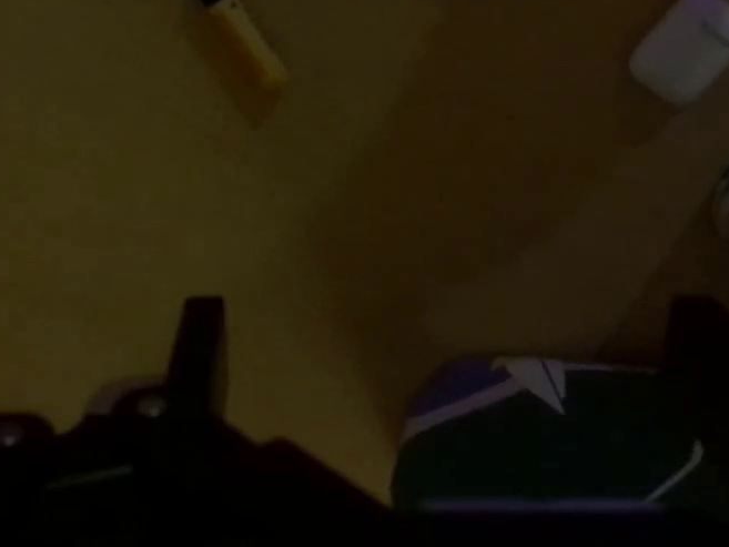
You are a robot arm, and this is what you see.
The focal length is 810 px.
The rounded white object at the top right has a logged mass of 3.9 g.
> How far away from the viewer does the yellow lighter-like stick at (240, 29) sit? [inches] Round it.
Roughly 16 inches from the viewpoint.
> Compute the depth difference, the point at (313, 398) minus the point at (172, 185). [inches] Round it.
About 4 inches further away.
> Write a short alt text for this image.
Dim wrist-camera view of a gripper above a tabletop with a few scattered objects.
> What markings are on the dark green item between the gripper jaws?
Pale stripes and a white pointed shape
> How far does the yellow lighter-like stick at (240, 29) sit from the point at (548, 445)? [inches] Round it.
My estimate is 12 inches.
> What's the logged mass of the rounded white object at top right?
3.9 g
> Which has the larger depth value, the point at (502, 208) or the point at (264, 432)?
That would be the point at (264, 432).
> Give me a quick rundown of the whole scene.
It's a dimly lit brownish-yellow surface seen from above, with black gripper parts along the bottom. A dark green and blue item with pale markings sits near the right jaw. A yellow stick with a dark end is at the top left, and a rounded white object is at the top right.
